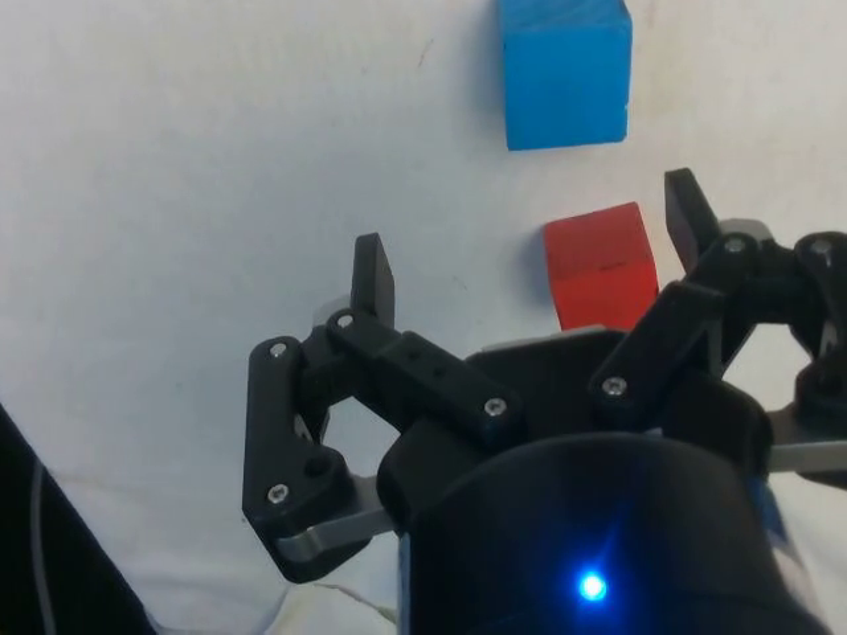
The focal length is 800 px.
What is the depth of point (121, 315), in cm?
47.3
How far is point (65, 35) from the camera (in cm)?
36.2
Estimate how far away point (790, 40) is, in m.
0.352
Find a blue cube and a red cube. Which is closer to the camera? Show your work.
Blue cube: at (565, 73), depth: about 31.3 cm
Red cube: at (602, 265), depth: about 38.0 cm
Comparison: 31.3 < 38.0
Closer to the camera: blue cube
